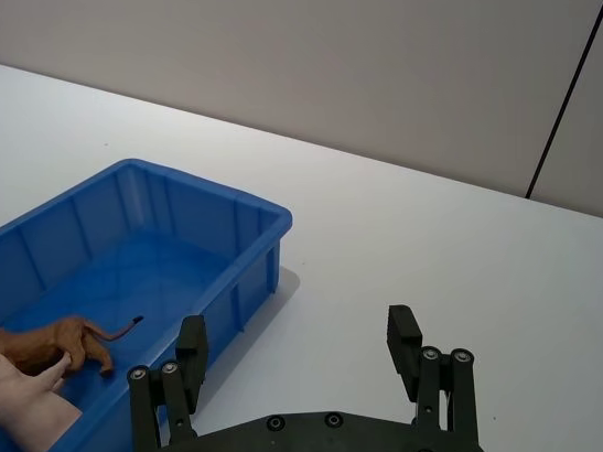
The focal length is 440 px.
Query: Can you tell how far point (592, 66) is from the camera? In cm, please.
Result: around 39.9 cm
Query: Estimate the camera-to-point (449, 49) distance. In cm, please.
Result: around 44.6 cm
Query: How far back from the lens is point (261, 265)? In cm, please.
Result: around 32.7 cm
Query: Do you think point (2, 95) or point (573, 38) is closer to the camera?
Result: point (573, 38)
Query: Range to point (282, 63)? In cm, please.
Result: around 53.8 cm
